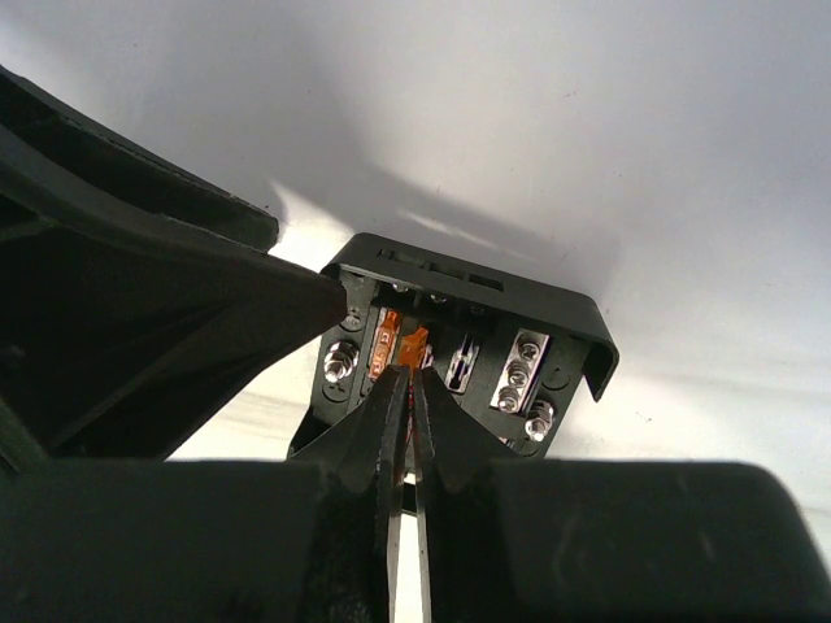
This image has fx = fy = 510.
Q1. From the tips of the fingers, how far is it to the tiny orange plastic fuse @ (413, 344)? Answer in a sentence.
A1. The straight-line distance between the gripper tips and the tiny orange plastic fuse @ (413, 344) is 0.01 metres.

